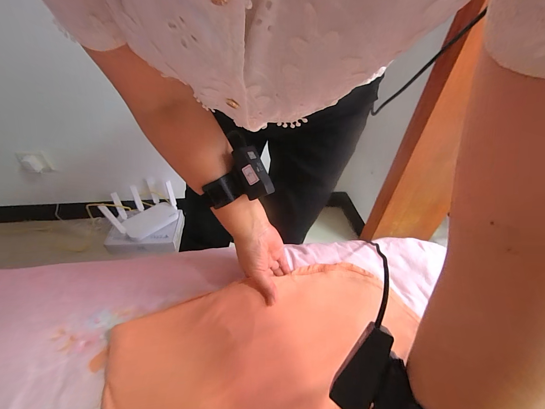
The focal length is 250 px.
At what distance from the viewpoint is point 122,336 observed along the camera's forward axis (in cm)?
33.1

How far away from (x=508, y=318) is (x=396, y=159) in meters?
0.827

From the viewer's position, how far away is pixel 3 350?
336 mm

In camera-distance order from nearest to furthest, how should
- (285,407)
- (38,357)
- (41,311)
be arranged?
(285,407) < (38,357) < (41,311)

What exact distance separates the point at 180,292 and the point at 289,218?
0.257m

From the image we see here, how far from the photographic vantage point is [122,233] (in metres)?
1.013

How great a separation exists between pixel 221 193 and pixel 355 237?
3.318ft

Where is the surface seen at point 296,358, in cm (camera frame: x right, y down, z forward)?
(3.2, 20.4, 33.1)

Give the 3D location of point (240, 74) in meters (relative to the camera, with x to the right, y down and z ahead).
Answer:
(-0.021, -0.084, 0.161)

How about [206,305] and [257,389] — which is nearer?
[257,389]

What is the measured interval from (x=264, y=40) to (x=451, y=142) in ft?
2.595

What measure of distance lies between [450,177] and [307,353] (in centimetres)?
78.6

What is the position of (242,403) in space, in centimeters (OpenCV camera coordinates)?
(-3.5, 23.1, 29.1)

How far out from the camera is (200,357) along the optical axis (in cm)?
31.9

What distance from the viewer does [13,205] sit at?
45.73 inches

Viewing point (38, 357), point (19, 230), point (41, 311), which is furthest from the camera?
point (19, 230)

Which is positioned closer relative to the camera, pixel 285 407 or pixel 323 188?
pixel 285 407

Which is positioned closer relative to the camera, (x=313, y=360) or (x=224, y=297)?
(x=313, y=360)

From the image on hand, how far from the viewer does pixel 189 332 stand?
0.337 m

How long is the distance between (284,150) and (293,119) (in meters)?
0.268

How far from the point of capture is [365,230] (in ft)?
3.510

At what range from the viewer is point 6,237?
3.497 ft

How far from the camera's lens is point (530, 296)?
0.414ft
